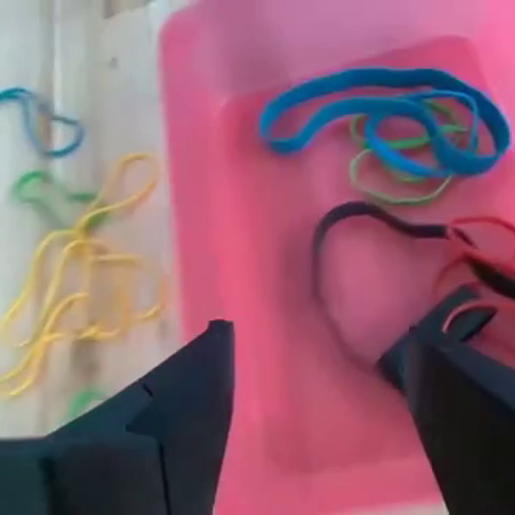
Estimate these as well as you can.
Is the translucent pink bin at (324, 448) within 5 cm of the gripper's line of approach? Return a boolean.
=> false
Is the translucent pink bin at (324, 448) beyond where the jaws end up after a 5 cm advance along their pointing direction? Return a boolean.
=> true
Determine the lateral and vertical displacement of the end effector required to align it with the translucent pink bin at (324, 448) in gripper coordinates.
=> right 1.0 cm, down 10.6 cm
